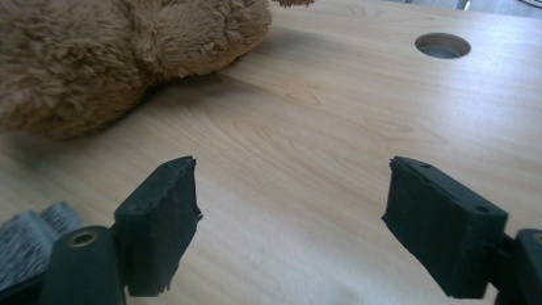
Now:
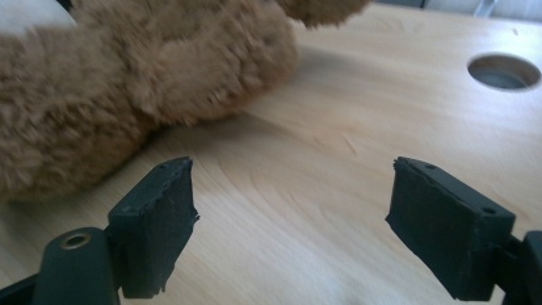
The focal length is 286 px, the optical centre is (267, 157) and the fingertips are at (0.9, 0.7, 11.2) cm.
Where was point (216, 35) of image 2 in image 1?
out of view
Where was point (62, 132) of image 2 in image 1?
[79, 68]
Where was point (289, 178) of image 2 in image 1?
[265, 122]
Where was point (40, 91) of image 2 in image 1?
[64, 33]
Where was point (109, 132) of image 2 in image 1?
[116, 76]
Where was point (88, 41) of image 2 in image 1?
[101, 1]
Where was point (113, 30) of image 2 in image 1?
out of view
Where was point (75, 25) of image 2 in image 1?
out of view
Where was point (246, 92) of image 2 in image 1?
[229, 46]
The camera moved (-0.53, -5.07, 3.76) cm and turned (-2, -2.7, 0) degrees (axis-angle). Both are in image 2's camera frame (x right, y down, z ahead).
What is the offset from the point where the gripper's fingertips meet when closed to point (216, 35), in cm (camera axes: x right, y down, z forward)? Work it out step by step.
Same point in image 1: out of view, so can't triangulate
Estimated depth ≈ 18.6 cm
Right of the camera = (x - centre x) * depth / focal length = (216 - 267) * 18.6 / 286 = -3.3 cm
Down from the camera = (y - centre y) * depth / focal length = (35 - 157) * 18.6 / 286 = -7.9 cm
Offset = (right, down, depth) - fingertips = (-3.3, -7.9, 18.6) - (0.9, 0.7, 11.2) = (-4.2, -8.6, 7.4) cm
Between the fingers? no
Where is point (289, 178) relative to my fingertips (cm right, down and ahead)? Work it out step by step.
Same point in image 1: (265, 122)
Lens distortion: small
Without the rotation = (265, 122) rotated by (2, 2.7, 0) degrees = (279, 112)
Parallax in y = 112 - 178 = -66 px
Pixels from centre = 112 - 157 = -45 px
Depth = (focal length * move down - pixels from centre * move ahead) / parallax = (286 * (-5.07) - (-45) * 3.76) / (-66) = (-1450.02 - (-169.2)) / (-66) = -1280.82 / (-66) = 19.4 cm
Right of the camera = (x - centre x) * depth / focal length = (289 - 267) * 19.4 / 286 = 1.5 cm
Down from the camera = (y - centre y) * depth / focal length = (178 - 157) * 19.4 / 286 = 1.4 cm
Offset = (right, down, depth) - fingertips = (1.5, 1.4, 19.4) - (0.9, 0.7, 11.2) = (0.6, 0.7, 8.2) cm
Between the fingers? no
